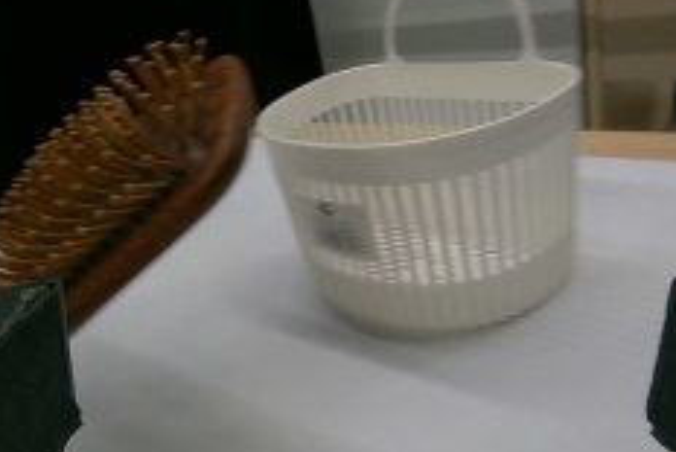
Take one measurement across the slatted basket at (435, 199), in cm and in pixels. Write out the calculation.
Physical size ≈ 13.9 cm
Opposite edges: (286, 207), (577, 97)
Apparent size = √((577 − 286)² + (207 − 97)²) = 311 px
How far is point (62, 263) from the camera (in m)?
0.210
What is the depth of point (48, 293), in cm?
8.2
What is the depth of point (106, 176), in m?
0.210
